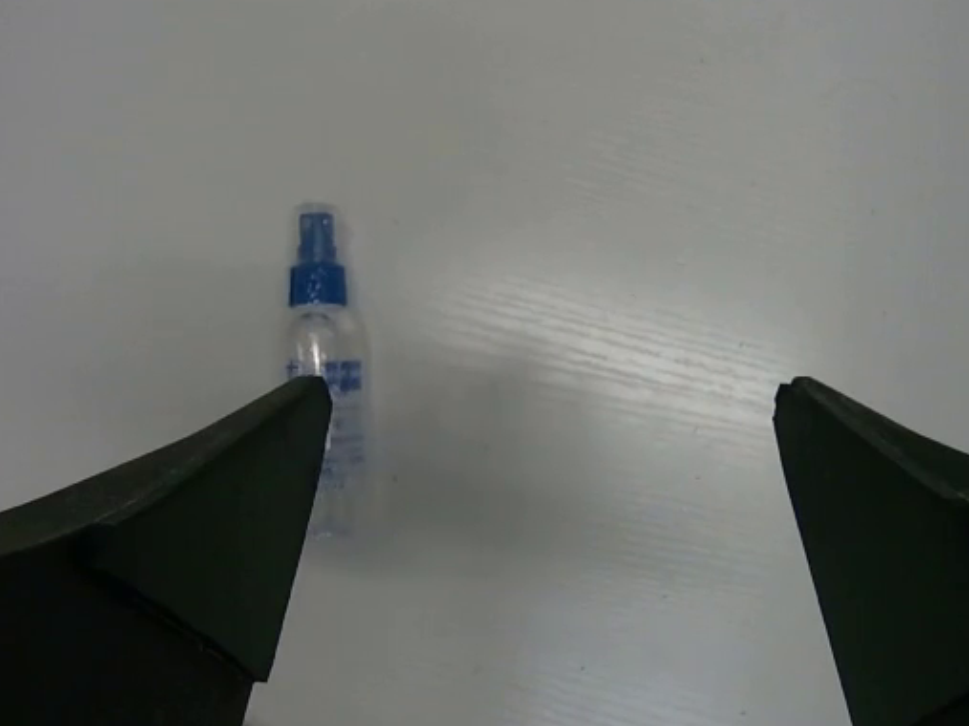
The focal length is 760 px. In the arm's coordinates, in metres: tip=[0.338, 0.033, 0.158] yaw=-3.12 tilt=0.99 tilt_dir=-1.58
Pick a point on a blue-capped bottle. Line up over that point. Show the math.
Blue-capped bottle: at (327, 342)
Going straight down, the gripper lands at: (536, 391)
Gap right in the image ≈ -0.083 m
Gap up in the image ≈ 0.020 m
Image right, in the arm's axes = (cos(yaw), sin(yaw)) = (cos(-3.12), sin(-3.12)) = (-1.000, -0.022)
Image up, in the arm's axes = (-sin(yaw), cos(yaw)) = (0.022, -1.000)
Move = gap right · image right + gap up · image up = -0.083 · (-1.000, -0.022) + 0.020 · (0.022, -1.000) = (0.083, -0.018) m
Target = tip + move = (0.338, 0.033) + (0.083, -0.018) = (0.421, 0.015) m
Length of the move = √(0.083² + (-0.018)²) = 0.085 m
Lined up before the move (within 0.02 m)? 0.085 ≥ 0.02, so no
